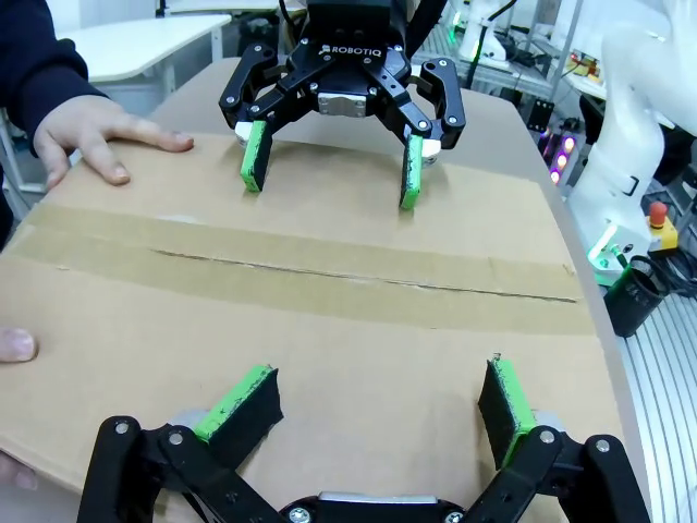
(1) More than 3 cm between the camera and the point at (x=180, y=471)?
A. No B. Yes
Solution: B.
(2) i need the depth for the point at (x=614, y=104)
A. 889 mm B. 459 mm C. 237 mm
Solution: B.
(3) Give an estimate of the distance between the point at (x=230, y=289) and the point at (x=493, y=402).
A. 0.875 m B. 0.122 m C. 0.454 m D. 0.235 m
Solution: B.
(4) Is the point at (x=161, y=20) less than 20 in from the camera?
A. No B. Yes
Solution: A.
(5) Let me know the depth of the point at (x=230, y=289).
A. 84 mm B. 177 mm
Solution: B.
